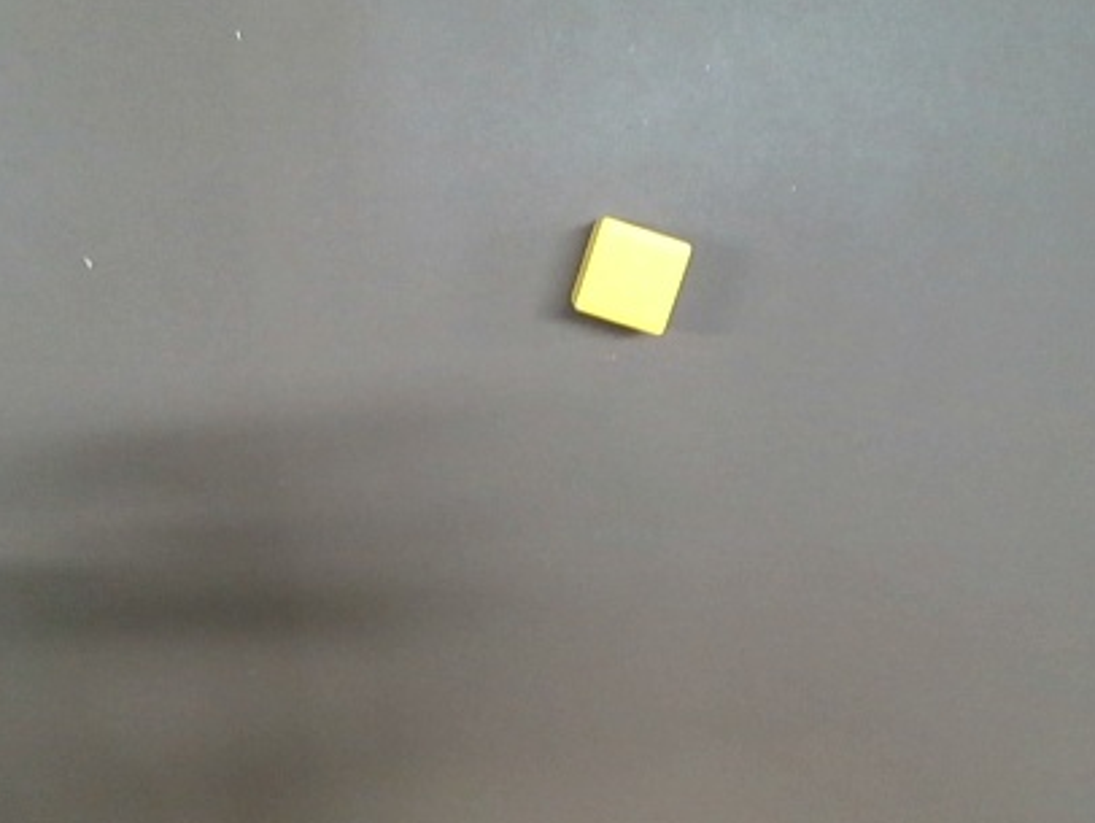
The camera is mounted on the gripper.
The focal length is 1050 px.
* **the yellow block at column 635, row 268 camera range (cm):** 56.3
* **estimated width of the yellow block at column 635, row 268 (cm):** 5.4
